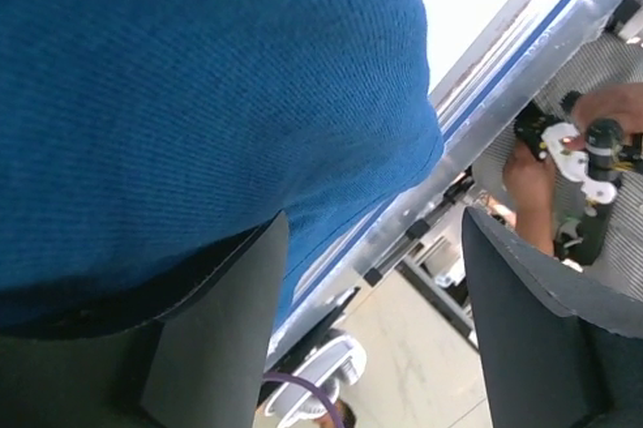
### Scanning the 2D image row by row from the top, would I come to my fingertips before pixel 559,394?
yes

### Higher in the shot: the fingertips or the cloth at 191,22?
the cloth at 191,22

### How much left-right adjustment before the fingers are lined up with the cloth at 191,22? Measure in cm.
left 2.4

